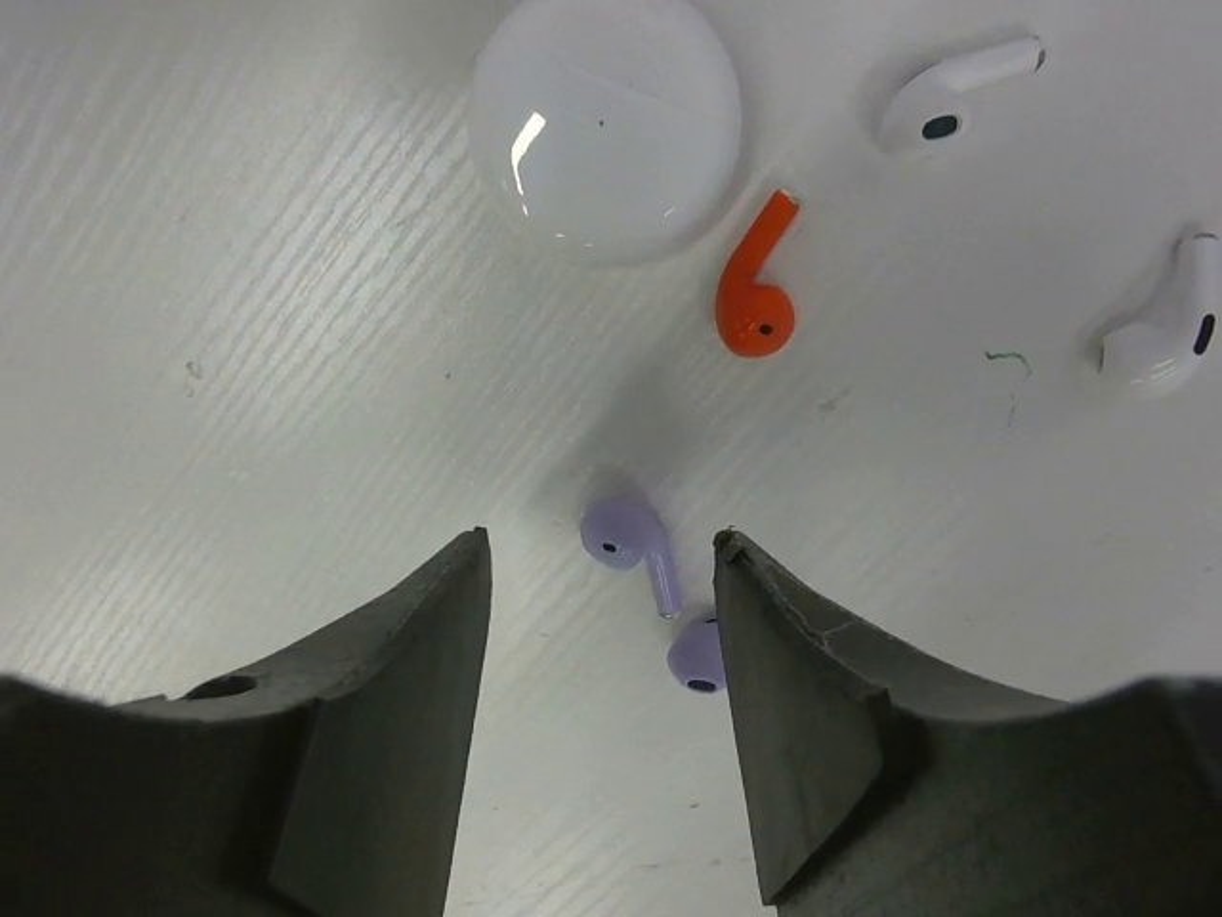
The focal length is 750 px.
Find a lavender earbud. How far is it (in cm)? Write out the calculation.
Location: (621, 533)
Edges: (590, 507), (678, 582)
Size in pixels = sqrt((678 - 590)^2 + (582 - 507)^2) = 116 px
True size: about 2.8 cm
Distance from the camera = focal length * true size / size in pixels = 750 * 2.8 / 116 = 18.1 cm
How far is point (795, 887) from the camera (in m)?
0.089
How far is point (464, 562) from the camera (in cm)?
12.1
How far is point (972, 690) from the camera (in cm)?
7.2
